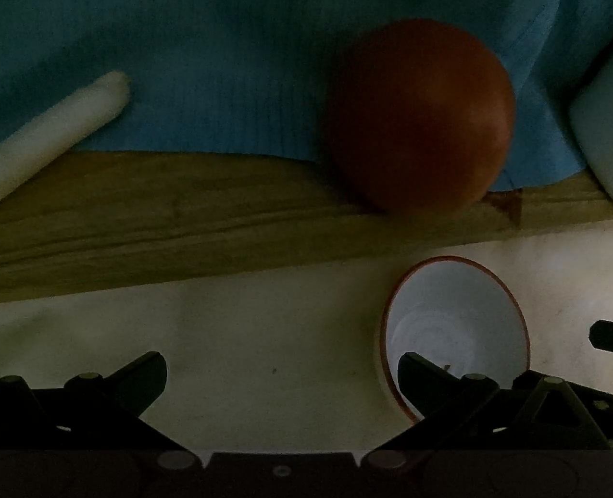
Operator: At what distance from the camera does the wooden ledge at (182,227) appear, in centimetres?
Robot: about 12.2 cm
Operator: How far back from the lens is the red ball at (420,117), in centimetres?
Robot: about 9.7 cm
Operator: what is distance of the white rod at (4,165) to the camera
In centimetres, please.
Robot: about 9.8 cm
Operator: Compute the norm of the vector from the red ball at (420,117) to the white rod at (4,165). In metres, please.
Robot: about 0.151 m
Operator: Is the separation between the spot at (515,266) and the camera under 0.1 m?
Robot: no
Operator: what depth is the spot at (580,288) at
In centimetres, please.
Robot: about 21.8 cm
